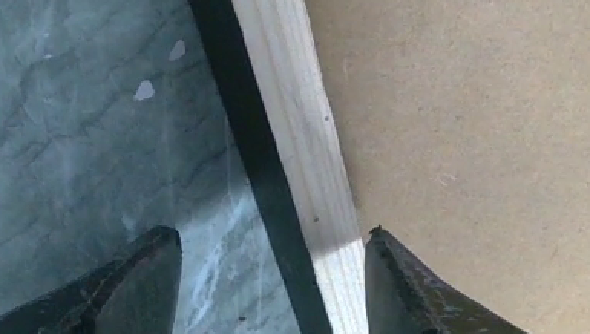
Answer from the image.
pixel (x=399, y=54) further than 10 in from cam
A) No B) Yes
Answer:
A) No
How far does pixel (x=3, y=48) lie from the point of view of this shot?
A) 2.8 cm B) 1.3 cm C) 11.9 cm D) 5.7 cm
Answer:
C) 11.9 cm
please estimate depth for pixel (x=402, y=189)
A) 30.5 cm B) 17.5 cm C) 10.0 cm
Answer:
B) 17.5 cm
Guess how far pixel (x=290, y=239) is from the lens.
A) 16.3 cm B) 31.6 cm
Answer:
A) 16.3 cm
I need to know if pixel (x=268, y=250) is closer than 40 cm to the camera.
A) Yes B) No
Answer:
A) Yes
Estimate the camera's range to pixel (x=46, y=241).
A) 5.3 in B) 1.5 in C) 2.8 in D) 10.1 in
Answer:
A) 5.3 in
